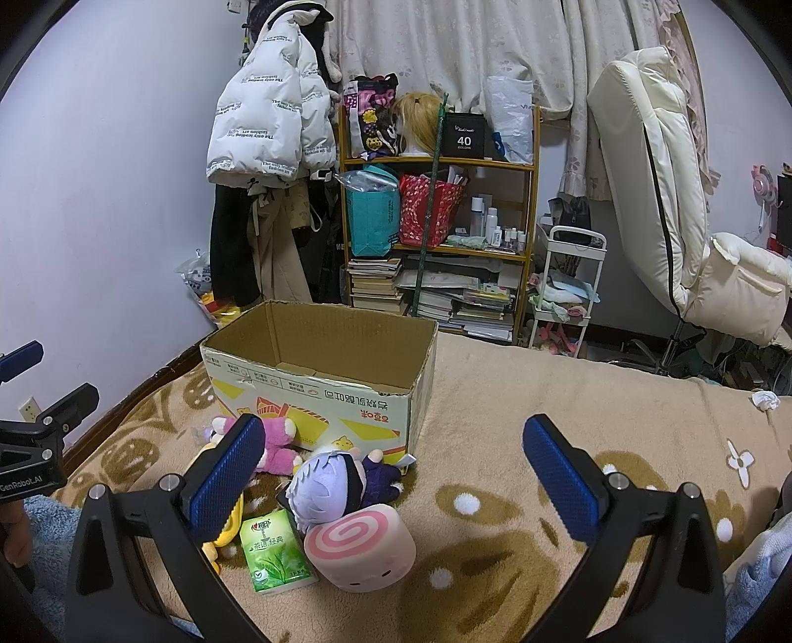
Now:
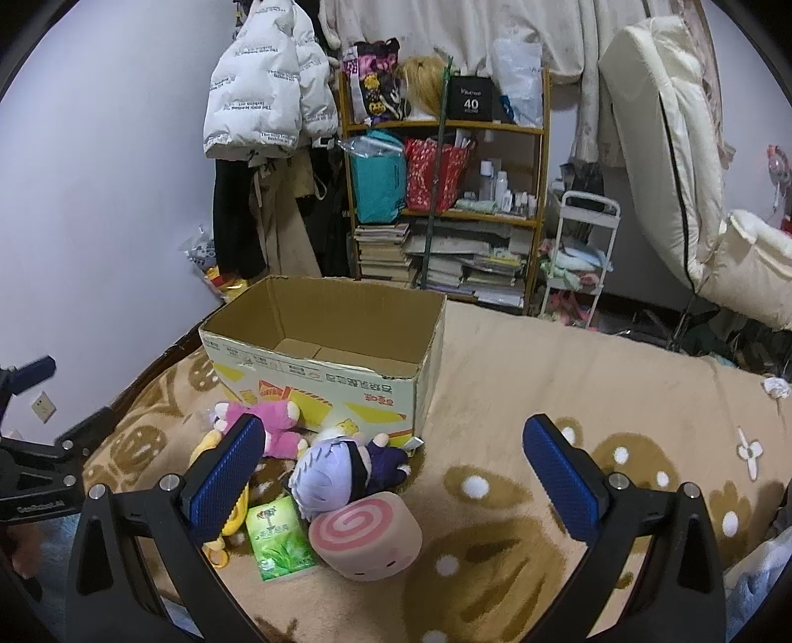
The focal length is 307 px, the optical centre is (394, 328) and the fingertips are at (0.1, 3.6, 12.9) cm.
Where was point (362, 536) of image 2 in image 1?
[358, 545]
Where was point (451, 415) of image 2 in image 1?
[443, 437]
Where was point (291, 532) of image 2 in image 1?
[285, 544]
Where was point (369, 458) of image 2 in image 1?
[364, 473]
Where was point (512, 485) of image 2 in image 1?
[503, 502]
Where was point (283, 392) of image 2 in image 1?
[281, 409]
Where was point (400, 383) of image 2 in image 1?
[395, 399]
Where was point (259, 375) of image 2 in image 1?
[257, 392]
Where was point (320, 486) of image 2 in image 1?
[317, 496]
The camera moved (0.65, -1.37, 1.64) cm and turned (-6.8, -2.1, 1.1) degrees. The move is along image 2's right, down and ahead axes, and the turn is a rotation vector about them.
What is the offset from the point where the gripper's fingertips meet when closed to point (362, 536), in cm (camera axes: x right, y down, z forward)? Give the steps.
In image 1: (358, 545)
Lens distortion: too large to triangulate
Estimated depth ~ 18.0 cm
Right of the camera ~ -2.2 cm
Down from the camera ~ 14.7 cm
From the fingertips = (right, down, depth) - fingertips = (-2.2, 14.7, 18.0) - (0.1, 3.6, 12.9) = (-2.3, 11.1, 5.1) cm
Would closing now pinch that exact spot? no
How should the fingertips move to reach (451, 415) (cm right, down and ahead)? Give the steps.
In image 1: (443, 437)
Lens distortion: too large to triangulate
Estimated depth ~ 33.7 cm
Right of the camera ~ 6.5 cm
Down from the camera ~ 10.0 cm
From the fingertips = (right, down, depth) - fingertips = (6.5, 10.0, 33.7) - (0.1, 3.6, 12.9) = (6.4, 6.4, 20.8) cm
Would closing now pinch that exact spot? no
